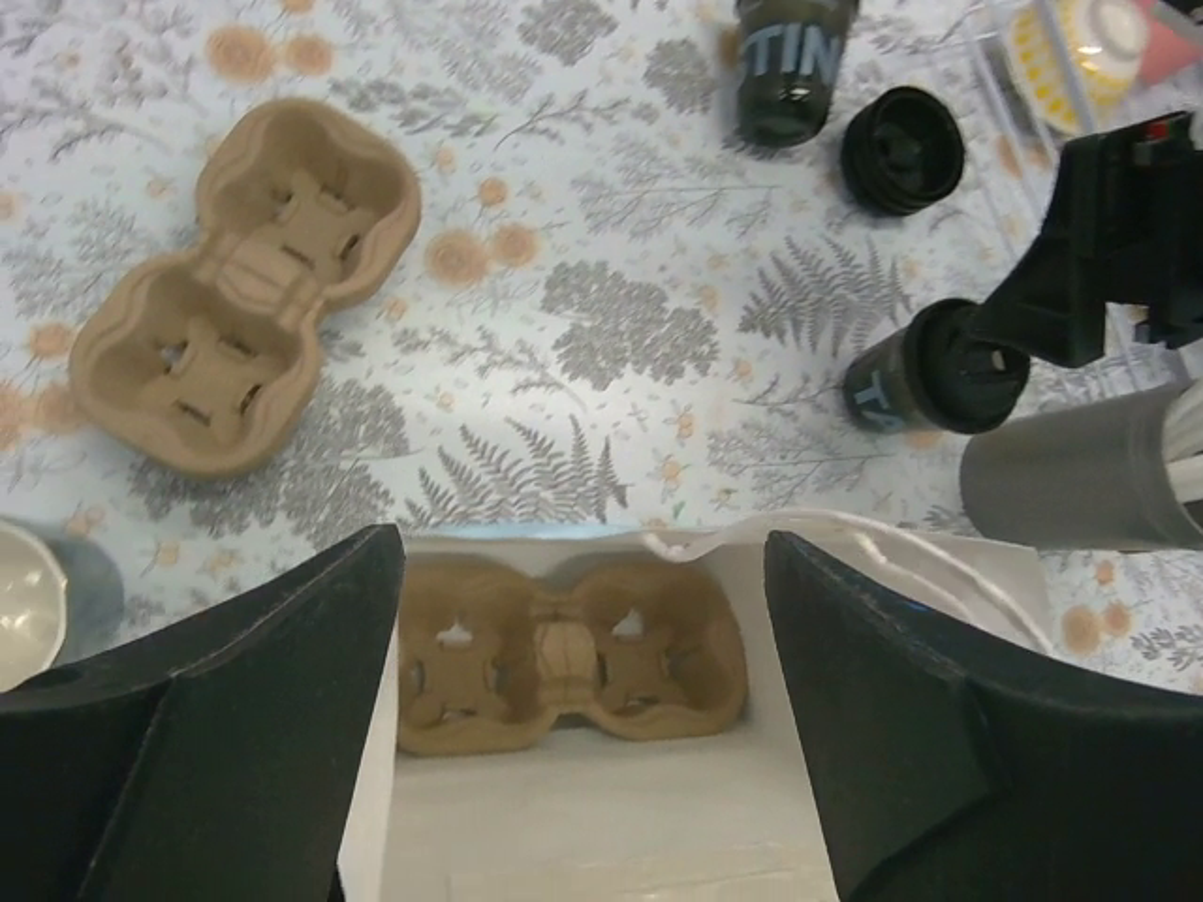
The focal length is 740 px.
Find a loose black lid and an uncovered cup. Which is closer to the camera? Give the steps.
Loose black lid: pixel (903, 149), depth ~ 55.9 cm
Uncovered cup: pixel (788, 64), depth ~ 49.6 cm
Depths: 49.6 < 55.9
Closer: uncovered cup
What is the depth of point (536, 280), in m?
0.494
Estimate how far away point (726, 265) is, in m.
0.537
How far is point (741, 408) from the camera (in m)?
0.525
